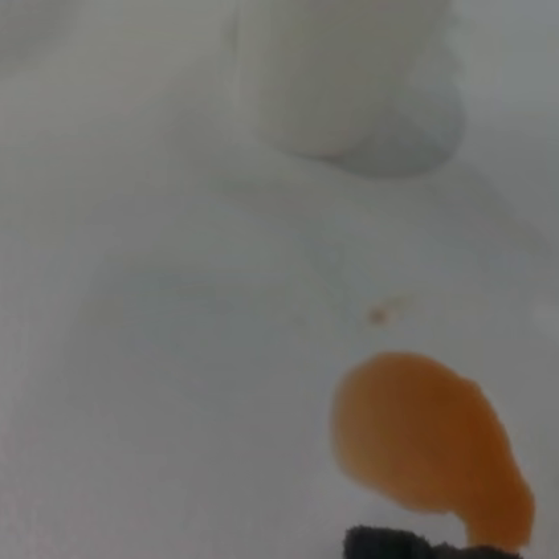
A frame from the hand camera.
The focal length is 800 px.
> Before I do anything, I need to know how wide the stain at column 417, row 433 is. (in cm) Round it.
6
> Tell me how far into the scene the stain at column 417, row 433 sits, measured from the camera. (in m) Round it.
0.24
